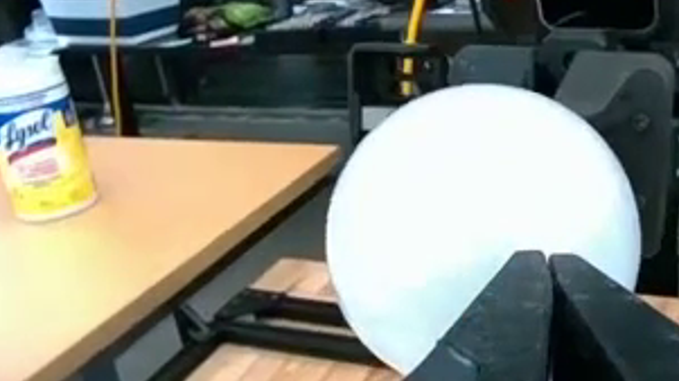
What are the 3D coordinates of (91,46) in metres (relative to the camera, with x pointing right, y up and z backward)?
(-0.759, 0.455, -2.429)

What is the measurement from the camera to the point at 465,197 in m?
0.13

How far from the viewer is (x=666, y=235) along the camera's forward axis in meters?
0.23

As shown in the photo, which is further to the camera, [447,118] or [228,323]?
[228,323]

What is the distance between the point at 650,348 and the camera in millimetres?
69

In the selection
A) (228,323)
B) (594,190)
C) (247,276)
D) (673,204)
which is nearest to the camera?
(594,190)

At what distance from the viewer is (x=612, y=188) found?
125 millimetres

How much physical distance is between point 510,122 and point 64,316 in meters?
0.77

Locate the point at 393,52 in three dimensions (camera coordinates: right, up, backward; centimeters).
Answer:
(2.1, 5.2, -27.3)

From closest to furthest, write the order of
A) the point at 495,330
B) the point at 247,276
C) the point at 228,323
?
the point at 495,330, the point at 228,323, the point at 247,276

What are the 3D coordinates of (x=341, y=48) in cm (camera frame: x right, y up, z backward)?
(1.3, 41.4, -214.1)

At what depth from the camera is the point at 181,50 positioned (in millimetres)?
2359

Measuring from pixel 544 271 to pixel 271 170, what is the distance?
3.549 feet

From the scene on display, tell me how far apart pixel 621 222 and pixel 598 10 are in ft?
0.42

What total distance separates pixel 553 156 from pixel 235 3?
253.0 centimetres

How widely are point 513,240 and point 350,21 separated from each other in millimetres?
2089

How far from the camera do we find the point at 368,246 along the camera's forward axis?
0.13 meters

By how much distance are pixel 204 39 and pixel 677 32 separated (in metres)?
2.23

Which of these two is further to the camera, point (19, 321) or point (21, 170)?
point (21, 170)

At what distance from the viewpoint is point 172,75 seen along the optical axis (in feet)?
12.53

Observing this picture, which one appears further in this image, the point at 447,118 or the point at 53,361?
the point at 53,361

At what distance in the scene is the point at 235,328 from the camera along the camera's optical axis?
85.2cm

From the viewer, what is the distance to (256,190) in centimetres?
109.4
